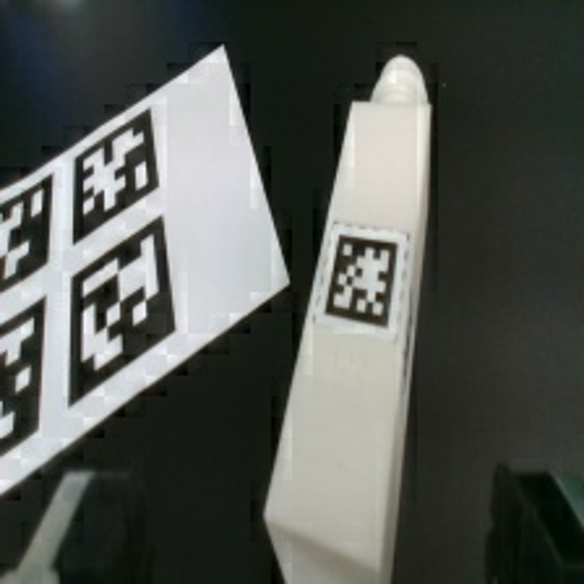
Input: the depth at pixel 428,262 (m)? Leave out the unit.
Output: 0.164
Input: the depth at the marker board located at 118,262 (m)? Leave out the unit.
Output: 0.201
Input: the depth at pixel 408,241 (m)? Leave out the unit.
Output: 0.137
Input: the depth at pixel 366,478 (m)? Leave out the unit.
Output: 0.105
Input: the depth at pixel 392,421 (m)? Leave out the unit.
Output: 0.110
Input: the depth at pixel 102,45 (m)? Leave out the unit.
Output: 0.302
